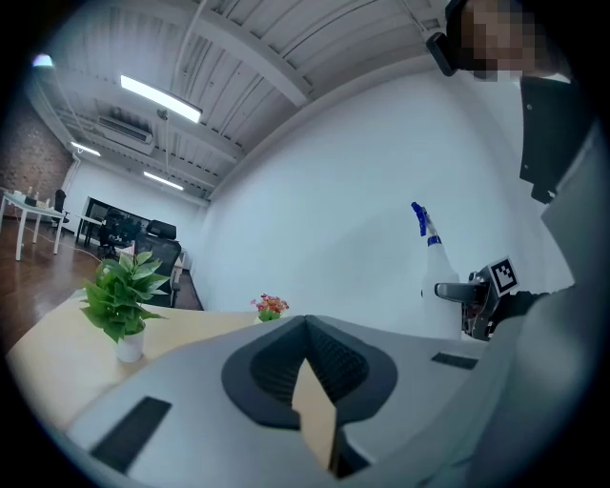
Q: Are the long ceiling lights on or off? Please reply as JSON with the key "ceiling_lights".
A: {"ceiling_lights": "on"}
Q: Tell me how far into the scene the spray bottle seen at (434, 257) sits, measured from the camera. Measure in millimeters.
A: Approx. 246 millimeters
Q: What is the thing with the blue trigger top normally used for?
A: Spraying liquid
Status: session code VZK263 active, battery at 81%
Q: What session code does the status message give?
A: The session code is VZK263.
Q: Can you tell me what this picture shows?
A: A wide-angle view past a grey gripper shows a wooden table with a leafy potted plant, a small red-flowered plant and a white bottle with a blue spray top, in an office-like room with a white wall and ceiling lights.
